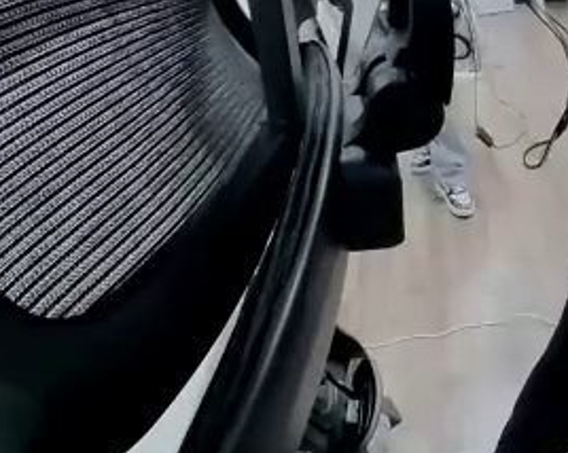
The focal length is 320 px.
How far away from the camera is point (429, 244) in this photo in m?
1.449

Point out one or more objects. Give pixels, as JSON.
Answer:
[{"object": "mesh backrest", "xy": [51, 73]}]

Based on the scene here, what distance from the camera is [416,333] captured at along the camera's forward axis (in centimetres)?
114.8

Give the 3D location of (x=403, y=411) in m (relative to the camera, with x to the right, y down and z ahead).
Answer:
(0.423, 0.559, 0.944)

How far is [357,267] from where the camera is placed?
148.0cm

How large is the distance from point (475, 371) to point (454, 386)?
0.090 m

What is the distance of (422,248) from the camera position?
56.87 inches

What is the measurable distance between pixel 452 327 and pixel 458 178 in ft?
2.339

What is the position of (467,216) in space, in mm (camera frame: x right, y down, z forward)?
(821, -77, 1491)

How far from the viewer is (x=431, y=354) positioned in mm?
1070

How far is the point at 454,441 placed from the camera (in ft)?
2.722

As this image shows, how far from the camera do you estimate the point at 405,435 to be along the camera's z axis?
0.881 meters

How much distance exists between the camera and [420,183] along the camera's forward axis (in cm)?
177.7
